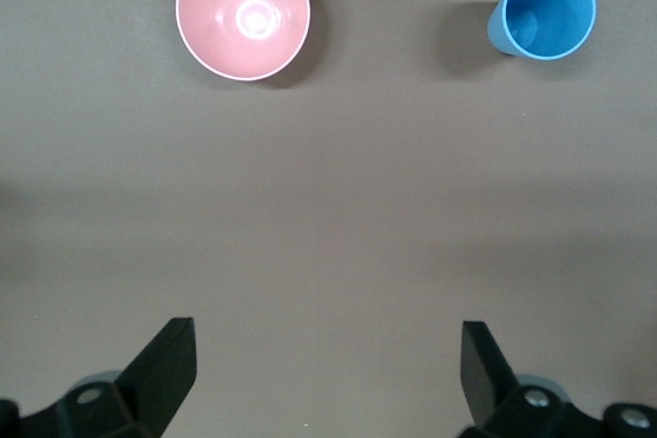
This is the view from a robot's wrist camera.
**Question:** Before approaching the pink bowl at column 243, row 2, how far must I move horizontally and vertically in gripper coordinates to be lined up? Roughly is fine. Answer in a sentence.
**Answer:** Aligning the claw with the pink bowl at column 243, row 2 in the gripper's frame takes 12 cm to the left and 20 cm up.

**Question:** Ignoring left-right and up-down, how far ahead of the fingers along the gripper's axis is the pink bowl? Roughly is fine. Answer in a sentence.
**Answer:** Along the tool axis, the pink bowl sits beyond the tool tip by 36 cm.

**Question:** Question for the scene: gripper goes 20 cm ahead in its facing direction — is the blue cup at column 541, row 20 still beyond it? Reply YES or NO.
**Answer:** YES

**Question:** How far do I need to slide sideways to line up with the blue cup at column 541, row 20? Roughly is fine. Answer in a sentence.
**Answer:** The left/right gap between the gripper fingers and the blue cup at column 541, row 20 measures 21 cm to the right.

